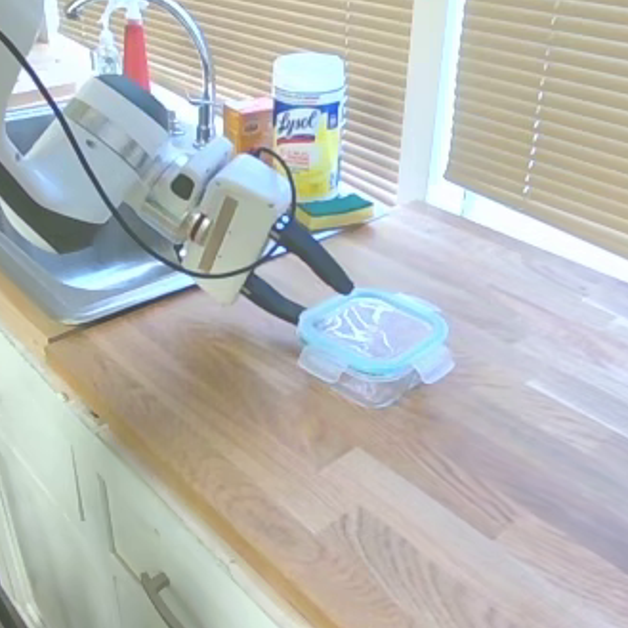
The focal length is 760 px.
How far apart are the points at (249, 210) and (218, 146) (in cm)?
7.2
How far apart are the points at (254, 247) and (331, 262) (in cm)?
8.0
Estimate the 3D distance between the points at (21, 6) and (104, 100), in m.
0.17
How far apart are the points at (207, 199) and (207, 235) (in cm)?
6.5
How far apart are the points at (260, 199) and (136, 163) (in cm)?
12.1
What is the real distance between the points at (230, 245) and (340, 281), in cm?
12.5
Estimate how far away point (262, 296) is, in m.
0.83
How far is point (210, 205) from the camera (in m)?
0.76
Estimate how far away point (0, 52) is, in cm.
53.2
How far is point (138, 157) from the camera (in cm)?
70.5
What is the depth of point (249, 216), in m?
0.74
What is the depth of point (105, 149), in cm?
68.5
